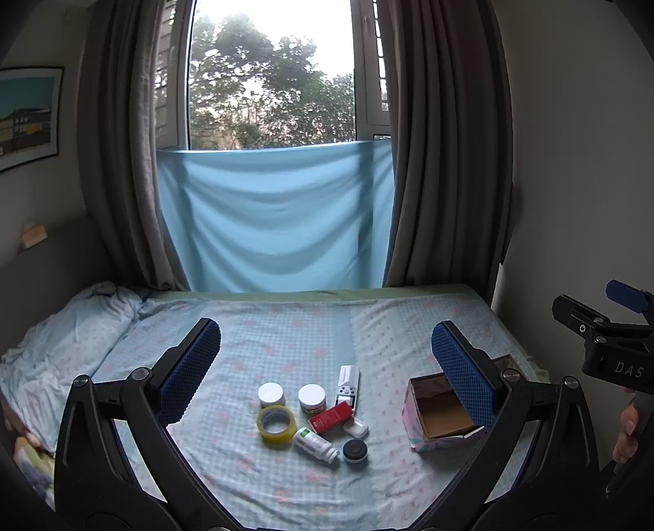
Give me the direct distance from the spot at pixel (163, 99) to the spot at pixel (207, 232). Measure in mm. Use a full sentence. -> Taking depth into account, the spot at pixel (163, 99) and the spot at pixel (207, 232) are 791mm apart.
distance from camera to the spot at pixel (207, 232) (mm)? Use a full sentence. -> The camera is separated from the spot at pixel (207, 232) by 1215mm.
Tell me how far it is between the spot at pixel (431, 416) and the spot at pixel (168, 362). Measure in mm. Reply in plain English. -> Straight-line distance, the spot at pixel (431, 416) to the spot at pixel (168, 362): 655mm.
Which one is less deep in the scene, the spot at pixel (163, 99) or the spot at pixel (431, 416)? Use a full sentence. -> Comparing the spot at pixel (163, 99) with the spot at pixel (431, 416), the nearer to the camera is the spot at pixel (431, 416).
